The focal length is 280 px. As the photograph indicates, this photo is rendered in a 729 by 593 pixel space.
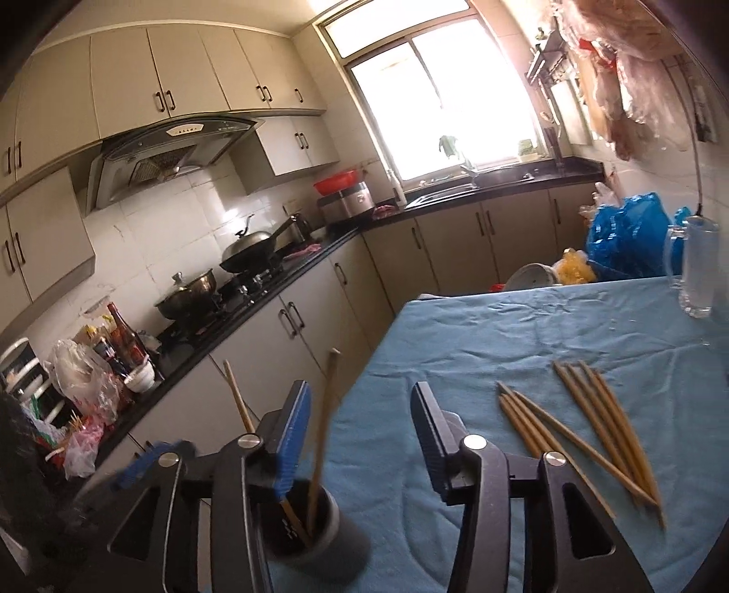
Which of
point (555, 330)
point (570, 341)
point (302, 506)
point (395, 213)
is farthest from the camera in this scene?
point (395, 213)

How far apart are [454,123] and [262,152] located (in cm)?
129.3

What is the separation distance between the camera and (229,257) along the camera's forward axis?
1.195m

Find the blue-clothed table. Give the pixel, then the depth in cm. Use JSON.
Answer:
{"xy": [524, 329], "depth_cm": 39.8}

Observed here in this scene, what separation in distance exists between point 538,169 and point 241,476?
195.2 cm

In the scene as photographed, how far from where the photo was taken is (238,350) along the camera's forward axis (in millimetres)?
921

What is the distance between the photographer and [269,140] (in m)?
1.378

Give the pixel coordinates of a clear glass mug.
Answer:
[697,269]

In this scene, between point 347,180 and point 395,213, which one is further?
point 347,180

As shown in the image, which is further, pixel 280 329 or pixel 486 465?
pixel 280 329

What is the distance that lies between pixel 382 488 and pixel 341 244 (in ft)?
4.420

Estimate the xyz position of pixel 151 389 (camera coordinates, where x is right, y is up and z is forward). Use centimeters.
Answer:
(-63.4, -22.8, 65.8)

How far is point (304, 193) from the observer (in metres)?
2.021

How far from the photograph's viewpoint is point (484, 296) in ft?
1.729

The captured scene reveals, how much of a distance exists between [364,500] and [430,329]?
1.084 ft

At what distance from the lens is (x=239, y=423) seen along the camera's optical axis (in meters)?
0.886

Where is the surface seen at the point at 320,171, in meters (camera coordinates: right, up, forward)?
(-0.320, 1.163, 2.050)

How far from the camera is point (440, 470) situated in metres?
0.071

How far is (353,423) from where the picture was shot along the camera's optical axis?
37.7 centimetres
